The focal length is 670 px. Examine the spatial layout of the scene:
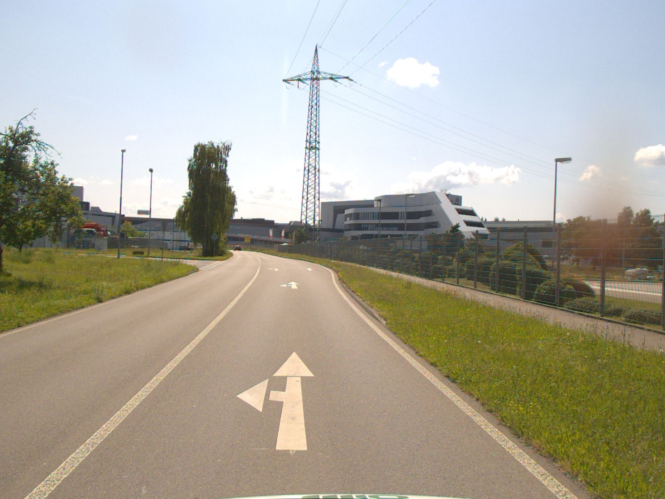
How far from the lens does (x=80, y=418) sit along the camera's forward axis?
19.9 feet

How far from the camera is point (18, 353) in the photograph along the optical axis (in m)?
9.62

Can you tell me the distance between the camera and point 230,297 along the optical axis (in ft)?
66.2

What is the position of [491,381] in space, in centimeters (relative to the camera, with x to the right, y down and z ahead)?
(170, 134, 720)

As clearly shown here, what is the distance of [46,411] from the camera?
626 cm

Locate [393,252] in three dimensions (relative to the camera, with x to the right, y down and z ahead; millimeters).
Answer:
(3946, 158, 43662)

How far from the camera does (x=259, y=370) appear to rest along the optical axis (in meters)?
8.55

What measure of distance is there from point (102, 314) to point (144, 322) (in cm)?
180

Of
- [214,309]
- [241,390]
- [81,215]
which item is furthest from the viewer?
[81,215]

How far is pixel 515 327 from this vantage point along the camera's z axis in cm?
1213

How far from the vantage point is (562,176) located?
39247 millimetres

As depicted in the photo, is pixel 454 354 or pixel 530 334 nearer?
pixel 454 354

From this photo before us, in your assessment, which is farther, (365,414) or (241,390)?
(241,390)

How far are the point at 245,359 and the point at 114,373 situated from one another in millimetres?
1826

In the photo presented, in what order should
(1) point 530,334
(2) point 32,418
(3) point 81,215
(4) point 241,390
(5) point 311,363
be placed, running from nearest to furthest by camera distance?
(2) point 32,418, (4) point 241,390, (5) point 311,363, (1) point 530,334, (3) point 81,215

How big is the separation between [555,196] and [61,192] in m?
28.0

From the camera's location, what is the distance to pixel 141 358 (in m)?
9.31

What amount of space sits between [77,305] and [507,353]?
11.2 m

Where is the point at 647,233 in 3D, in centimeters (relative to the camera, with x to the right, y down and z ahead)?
(629, -31, 1354)

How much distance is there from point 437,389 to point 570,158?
116ft

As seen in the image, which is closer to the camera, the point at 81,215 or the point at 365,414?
the point at 365,414

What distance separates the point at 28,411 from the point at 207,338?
5.19 metres

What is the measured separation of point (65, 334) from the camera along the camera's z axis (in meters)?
11.8
